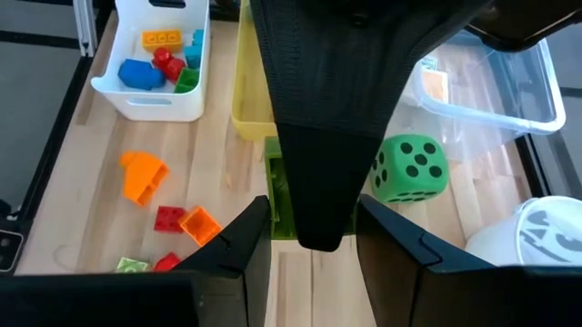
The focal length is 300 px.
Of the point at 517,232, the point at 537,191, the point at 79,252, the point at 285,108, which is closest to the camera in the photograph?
the point at 285,108

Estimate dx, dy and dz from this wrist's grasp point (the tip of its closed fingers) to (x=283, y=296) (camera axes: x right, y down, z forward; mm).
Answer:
(-18, 152, 265)

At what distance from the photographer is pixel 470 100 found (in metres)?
0.534

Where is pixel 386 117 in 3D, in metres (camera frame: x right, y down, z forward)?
(0.024, -0.011, 0.073)

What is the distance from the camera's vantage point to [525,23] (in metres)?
0.122

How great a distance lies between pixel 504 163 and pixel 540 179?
0.054 m

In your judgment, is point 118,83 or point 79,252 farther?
point 118,83

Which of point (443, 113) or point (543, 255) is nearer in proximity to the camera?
point (443, 113)

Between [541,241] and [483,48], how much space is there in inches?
14.93

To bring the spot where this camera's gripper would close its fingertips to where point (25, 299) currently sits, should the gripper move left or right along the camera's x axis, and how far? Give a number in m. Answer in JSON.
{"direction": "left", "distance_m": 0.040}

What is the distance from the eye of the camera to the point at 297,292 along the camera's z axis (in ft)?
1.239

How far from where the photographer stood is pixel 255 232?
7.6 centimetres

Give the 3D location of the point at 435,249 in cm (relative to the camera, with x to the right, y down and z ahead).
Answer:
(3.3, 2.0, 6.6)

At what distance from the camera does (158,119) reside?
0.443 m

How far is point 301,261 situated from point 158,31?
1.404ft

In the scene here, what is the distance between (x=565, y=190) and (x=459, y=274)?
567mm

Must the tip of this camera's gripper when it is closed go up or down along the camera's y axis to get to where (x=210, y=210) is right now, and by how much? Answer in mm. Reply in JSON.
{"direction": "down", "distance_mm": 48}

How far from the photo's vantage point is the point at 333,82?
0.230 feet

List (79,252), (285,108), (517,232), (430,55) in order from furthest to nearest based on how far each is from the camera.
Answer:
1. (430,55)
2. (79,252)
3. (517,232)
4. (285,108)

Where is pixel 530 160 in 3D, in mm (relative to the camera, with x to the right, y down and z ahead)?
(394, -2, 480)

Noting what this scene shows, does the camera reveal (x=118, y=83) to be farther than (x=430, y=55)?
No

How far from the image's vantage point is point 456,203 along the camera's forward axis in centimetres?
45.0

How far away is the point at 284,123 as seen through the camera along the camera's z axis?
75 millimetres

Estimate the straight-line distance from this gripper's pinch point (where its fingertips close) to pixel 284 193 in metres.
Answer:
0.014

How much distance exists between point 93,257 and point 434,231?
1.511ft

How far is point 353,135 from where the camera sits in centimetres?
7.5

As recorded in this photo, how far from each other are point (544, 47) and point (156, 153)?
554mm
